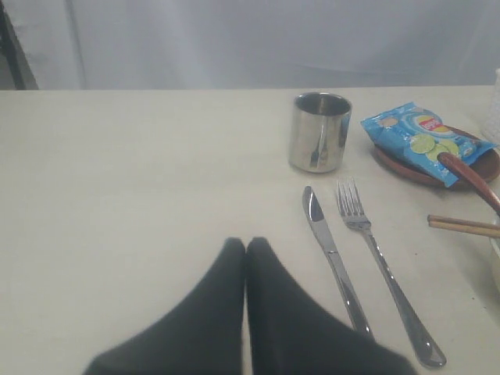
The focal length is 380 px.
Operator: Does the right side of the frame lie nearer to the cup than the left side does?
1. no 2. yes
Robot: 2. yes
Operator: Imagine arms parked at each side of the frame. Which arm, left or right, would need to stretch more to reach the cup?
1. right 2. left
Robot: 2. left
